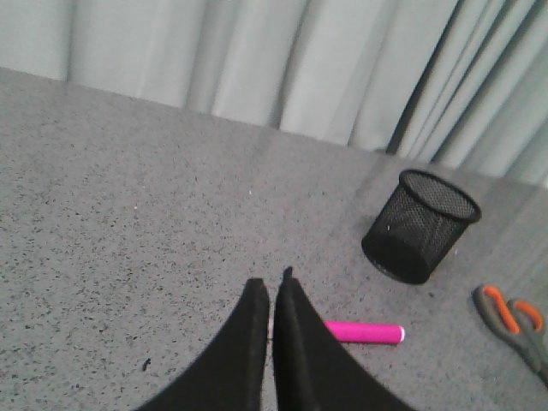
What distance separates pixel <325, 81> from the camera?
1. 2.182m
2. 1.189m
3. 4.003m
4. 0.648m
4. 0.648m
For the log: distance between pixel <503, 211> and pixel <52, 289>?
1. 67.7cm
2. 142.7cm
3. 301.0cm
1. 67.7cm
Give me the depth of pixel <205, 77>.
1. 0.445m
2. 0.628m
2. 0.628m
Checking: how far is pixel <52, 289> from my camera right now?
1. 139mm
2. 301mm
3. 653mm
2. 301mm
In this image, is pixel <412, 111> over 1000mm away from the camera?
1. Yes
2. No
2. No
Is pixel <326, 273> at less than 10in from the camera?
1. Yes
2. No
2. No
